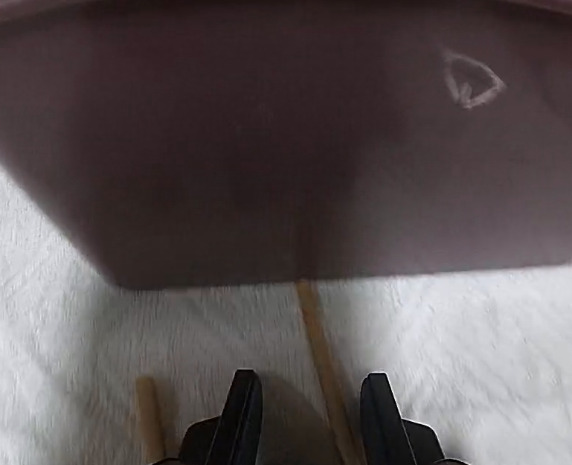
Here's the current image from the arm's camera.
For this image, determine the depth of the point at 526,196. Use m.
0.096 m.

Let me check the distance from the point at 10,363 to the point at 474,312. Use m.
0.149 m.

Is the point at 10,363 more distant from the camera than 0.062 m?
Yes.

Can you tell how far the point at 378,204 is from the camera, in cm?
9.8 cm.

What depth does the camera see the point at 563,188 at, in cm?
9.3 cm.

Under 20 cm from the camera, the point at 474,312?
Yes.

